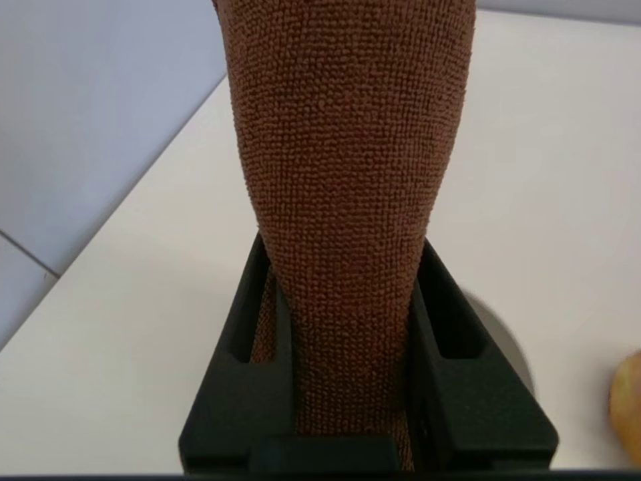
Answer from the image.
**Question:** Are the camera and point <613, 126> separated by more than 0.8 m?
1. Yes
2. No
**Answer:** 2

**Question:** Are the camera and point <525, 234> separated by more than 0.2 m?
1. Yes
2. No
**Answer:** 1

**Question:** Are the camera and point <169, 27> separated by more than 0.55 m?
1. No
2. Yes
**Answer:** 1

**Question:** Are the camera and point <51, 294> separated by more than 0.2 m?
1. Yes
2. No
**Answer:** 1

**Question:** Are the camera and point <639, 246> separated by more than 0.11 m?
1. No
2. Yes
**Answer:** 2

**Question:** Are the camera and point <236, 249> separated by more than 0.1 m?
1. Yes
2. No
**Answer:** 1

